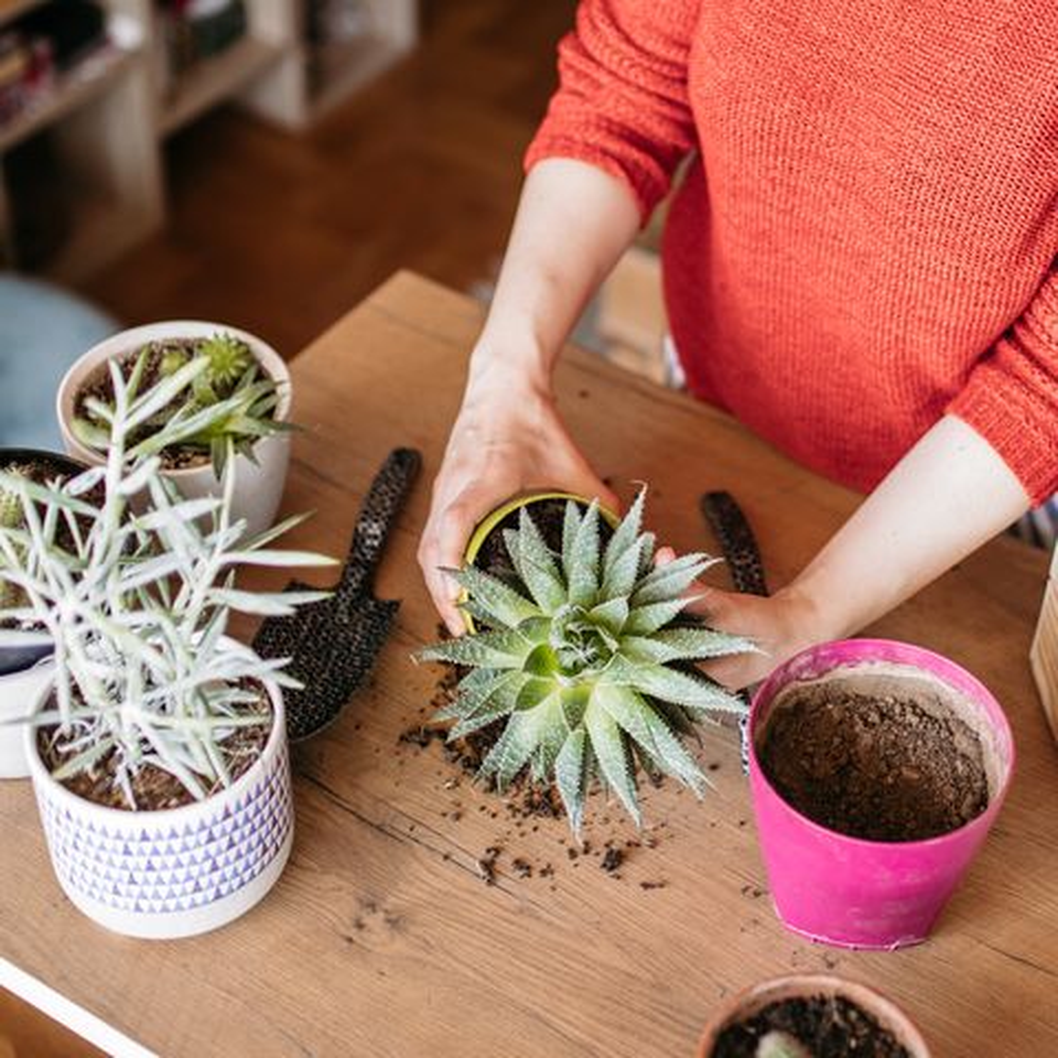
(1) Before the grasp: does the patterned white pot seen at (173, 847) fit within a 0.23 meters grip aperture? (Y/N)
Solution: Y.
(2) How wide should I open the fingers to get around the pink plastic pot seen at (856, 865)? Tell me briefly.
Solution: Probably around 0.15 meters.
(3) Ignore everything else; how wide is the black garden trowel seen at (342, 613)? Tell me briefly.
Solution: Probably around 0.06 meters.
(4) What does the pot with drainage soil seen at (873, 787) measure across? Tell me briefly.
Solution: I'd put it at 0.15 meters.
(5) For the log: distance between the patterned white pot seen at (173, 847) and the black garden trowel seen at (342, 613)? Tell me briefly.
Solution: Somewhere around 0.24 meters.
